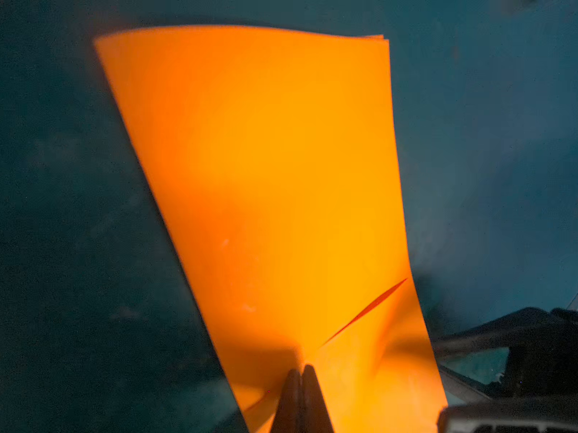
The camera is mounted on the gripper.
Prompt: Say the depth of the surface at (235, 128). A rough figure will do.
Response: 7cm

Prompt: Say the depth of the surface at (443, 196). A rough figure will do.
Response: 13cm

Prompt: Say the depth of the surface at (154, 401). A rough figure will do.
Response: 7cm

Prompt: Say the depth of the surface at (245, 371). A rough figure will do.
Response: 8cm

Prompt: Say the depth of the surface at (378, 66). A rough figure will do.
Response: 10cm

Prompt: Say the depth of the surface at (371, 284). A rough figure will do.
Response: 11cm

